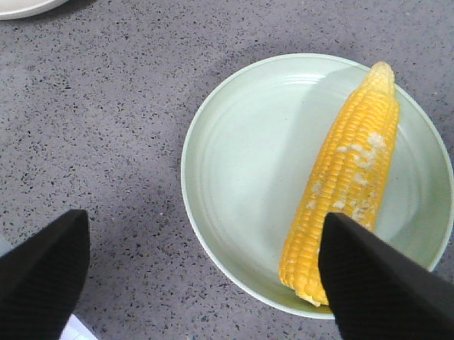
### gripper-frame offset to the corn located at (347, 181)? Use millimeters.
Right: 85 millimeters, down: 32 millimeters, forward: 103 millimeters.

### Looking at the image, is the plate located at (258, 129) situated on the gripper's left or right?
Right.

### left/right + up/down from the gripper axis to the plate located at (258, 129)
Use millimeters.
Right: 43 millimeters, down: 28 millimeters.

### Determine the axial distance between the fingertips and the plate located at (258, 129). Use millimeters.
~185 millimeters.

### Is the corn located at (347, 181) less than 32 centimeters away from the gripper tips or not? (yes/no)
Yes.

